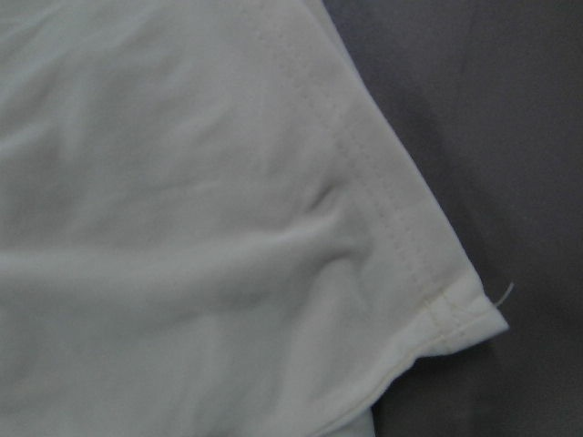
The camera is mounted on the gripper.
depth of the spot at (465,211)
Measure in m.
0.142 metres
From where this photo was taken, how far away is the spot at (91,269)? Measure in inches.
5.9 inches
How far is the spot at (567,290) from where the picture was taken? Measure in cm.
13.8 centimetres
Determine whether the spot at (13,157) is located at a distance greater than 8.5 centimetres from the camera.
yes
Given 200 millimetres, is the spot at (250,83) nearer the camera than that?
yes
